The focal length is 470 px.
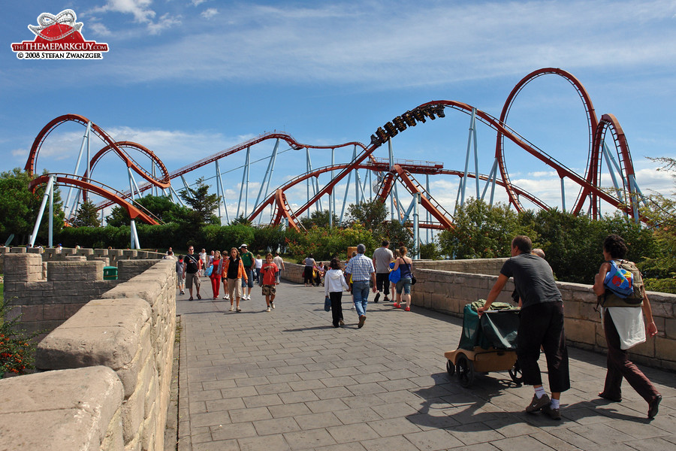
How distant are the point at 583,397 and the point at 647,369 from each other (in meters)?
1.41

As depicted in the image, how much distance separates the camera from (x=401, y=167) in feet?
116

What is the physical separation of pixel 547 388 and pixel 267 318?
6.42 meters

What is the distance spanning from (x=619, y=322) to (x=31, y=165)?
50.3 m

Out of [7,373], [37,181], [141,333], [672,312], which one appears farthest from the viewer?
[37,181]

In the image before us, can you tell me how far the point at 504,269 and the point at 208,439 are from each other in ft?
10.2

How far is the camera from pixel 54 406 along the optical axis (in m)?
1.32

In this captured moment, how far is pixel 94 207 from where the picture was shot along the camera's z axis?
54906mm

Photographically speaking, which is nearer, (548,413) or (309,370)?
(548,413)

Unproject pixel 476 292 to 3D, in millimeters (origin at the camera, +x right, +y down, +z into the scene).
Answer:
(2746, 1317, 9281)

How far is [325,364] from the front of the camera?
6070 mm

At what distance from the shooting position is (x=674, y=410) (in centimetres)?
426

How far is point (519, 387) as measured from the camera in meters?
5.14

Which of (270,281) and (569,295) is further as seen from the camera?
(270,281)

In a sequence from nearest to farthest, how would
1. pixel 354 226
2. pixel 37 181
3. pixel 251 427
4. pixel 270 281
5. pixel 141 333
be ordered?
1. pixel 141 333
2. pixel 251 427
3. pixel 270 281
4. pixel 354 226
5. pixel 37 181

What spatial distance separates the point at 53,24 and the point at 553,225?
29.0m

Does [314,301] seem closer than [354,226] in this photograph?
Yes

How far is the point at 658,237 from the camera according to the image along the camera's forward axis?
366 inches

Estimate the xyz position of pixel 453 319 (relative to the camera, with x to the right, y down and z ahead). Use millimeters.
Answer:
(2387, 1936, 9695)

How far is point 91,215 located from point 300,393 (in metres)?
56.1

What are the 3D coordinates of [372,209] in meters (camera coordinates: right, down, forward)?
(2.77, -1.28, 37.09)

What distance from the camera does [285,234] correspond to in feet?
136

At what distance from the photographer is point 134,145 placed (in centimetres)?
4753
